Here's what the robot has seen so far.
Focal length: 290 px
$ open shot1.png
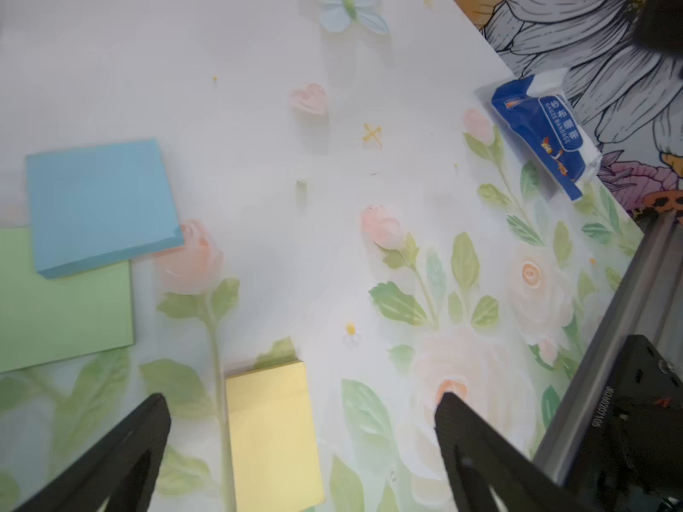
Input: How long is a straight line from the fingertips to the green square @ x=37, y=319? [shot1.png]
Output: Approximately 174 mm
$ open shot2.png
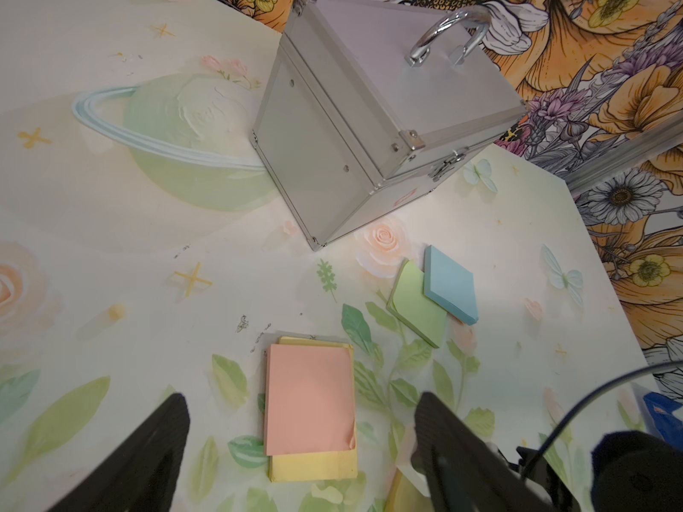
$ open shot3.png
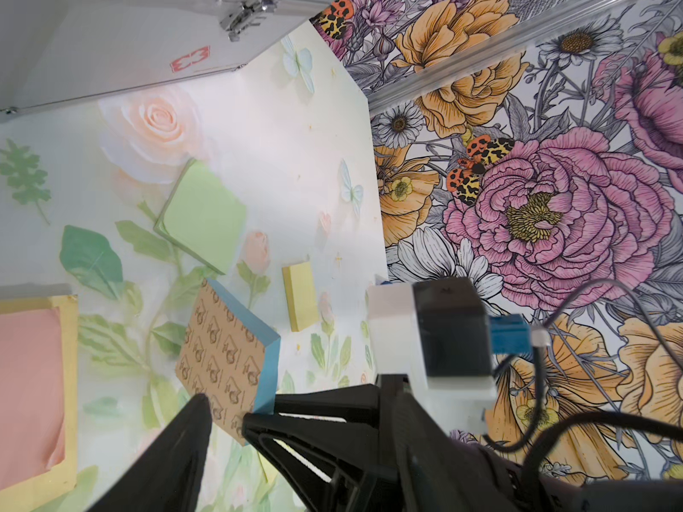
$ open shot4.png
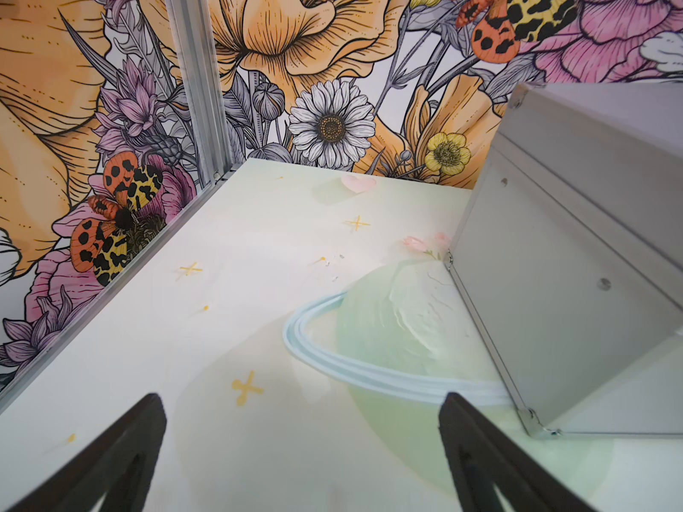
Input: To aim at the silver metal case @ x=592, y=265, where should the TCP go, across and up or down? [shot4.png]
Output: Right 153 mm, up 11 mm
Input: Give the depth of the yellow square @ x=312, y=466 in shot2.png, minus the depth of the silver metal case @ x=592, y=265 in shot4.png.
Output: 80 mm
